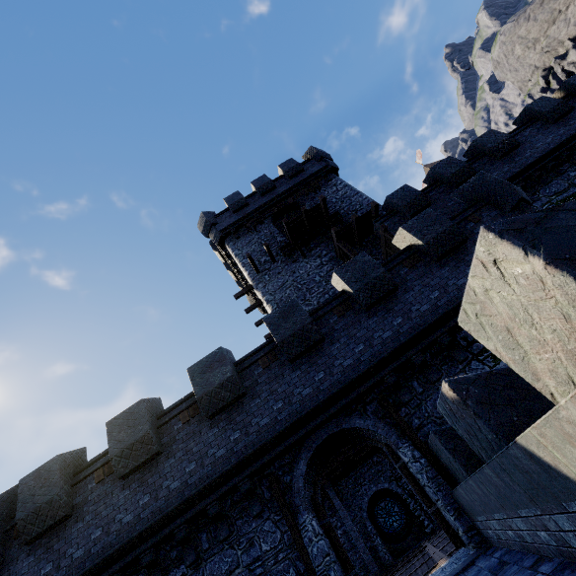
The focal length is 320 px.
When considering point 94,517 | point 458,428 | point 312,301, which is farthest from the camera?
point 312,301

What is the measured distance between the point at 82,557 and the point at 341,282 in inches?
422

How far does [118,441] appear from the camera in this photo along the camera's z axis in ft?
31.9

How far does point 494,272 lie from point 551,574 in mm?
3713

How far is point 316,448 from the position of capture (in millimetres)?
8936

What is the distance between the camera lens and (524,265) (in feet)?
6.56

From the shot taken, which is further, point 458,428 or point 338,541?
point 338,541

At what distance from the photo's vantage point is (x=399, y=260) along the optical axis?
1113 cm

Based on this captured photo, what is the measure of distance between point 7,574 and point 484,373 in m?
13.3

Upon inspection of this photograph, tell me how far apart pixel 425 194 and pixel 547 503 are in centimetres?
1594

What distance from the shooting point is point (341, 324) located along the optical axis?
10429 mm

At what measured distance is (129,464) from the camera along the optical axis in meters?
9.42

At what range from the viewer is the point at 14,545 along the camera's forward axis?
935 cm

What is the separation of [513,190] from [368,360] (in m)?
7.93

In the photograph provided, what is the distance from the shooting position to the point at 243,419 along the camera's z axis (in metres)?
9.55

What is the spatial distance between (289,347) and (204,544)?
5567mm

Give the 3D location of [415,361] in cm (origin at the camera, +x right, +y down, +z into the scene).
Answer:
(371, 211, 920)

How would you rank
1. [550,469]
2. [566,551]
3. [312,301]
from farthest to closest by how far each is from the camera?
1. [312,301]
2. [566,551]
3. [550,469]

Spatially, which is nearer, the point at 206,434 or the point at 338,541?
the point at 338,541

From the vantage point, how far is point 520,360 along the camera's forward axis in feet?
8.55

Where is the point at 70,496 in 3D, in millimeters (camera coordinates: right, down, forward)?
(-6513, 6234, 9615)

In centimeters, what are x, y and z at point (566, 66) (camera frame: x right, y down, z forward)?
(6245, -4970, 6949)
